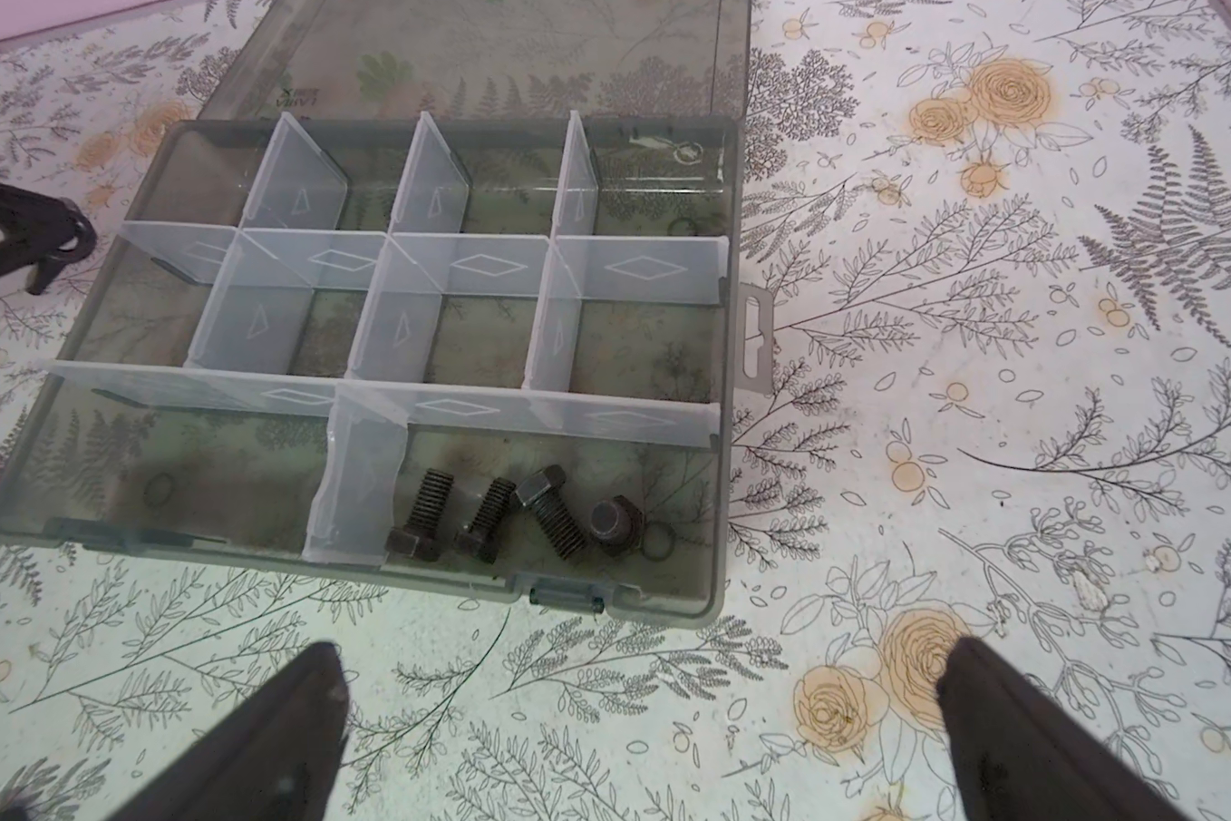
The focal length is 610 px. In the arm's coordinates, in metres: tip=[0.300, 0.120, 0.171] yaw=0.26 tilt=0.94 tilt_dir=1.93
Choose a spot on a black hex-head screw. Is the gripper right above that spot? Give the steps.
Black hex-head screw: pixel (537, 493)
Spot straight below the gripper: (698, 666)
Error right in the picture ≈ -0.060 m
Error up in the picture ≈ 0.058 m
Picture right, in the arm's axes = (cos(yaw), sin(yaw)) = (cos(0.26), sin(0.26)) = (0.966, 0.257)
Picture up, in the arm's axes = (-sin(yaw), cos(yaw)) = (-0.257, 0.966)
Move = error right × picture right + error up × picture up = -0.060 × (0.966, 0.257) + 0.058 × (-0.257, 0.966) = (-0.073, 0.041) m
Goal = tip + move = (0.300, 0.120) + (-0.073, 0.041) = (0.227, 0.161) m
Distance to move = √((-0.073)² + 0.041²) = 0.084 m
Lined up (within 0.02 m)? 0.084 ≥ 0.02, so no
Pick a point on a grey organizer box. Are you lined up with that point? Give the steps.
Grey organizer box: pixel (392, 292)
Spot straight below the gripper: (698, 666)
Error right in the picture ≈ -0.123 m
Error up in the picture ≈ 0.136 m
Picture right, in the arm's axes = (cos(yaw), sin(yaw)) = (cos(0.26), sin(0.26)) = (0.966, 0.257)
Picture up, in the arm's axes = (-sin(yaw), cos(yaw)) = (-0.257, 0.966)
Move = error right × picture right + error up × picture up = -0.123 × (0.966, 0.257) + 0.136 × (-0.257, 0.966) = (-0.154, 0.100) m
Goal = tip + move = (0.300, 0.120) + (-0.154, 0.100) = (0.146, 0.220) m
Distance to move = √((-0.154)² + 0.100²) = 0.184 m
Lined up (within 0.02 m)? 0.184 ≥ 0.02, so no
